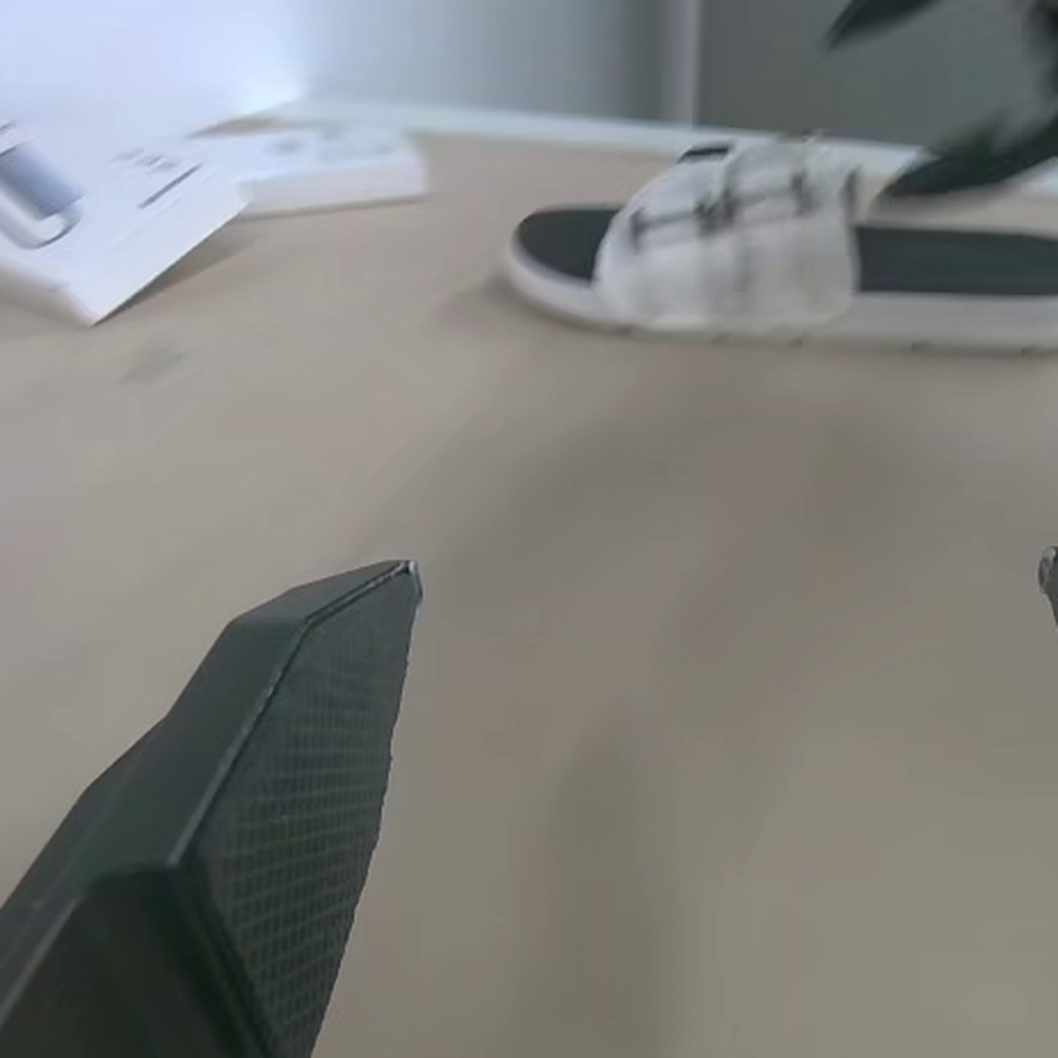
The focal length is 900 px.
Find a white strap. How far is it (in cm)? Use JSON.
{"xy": [739, 241], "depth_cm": 36.4}
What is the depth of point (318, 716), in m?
0.073
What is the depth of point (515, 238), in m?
0.426
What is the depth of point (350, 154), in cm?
53.3
